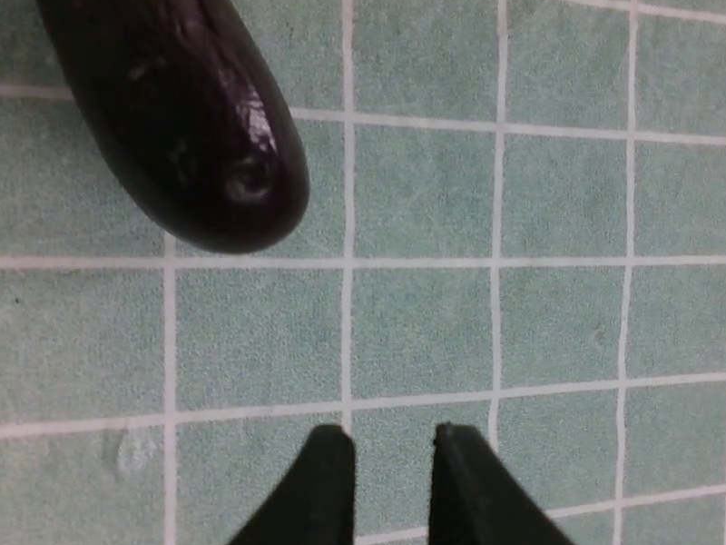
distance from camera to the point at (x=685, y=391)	27cm
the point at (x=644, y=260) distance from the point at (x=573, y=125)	5cm
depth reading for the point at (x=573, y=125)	25cm
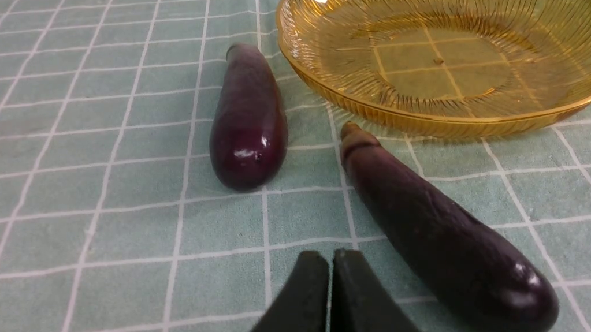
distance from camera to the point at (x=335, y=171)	31cm
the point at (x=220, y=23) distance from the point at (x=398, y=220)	29cm
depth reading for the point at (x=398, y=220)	24cm
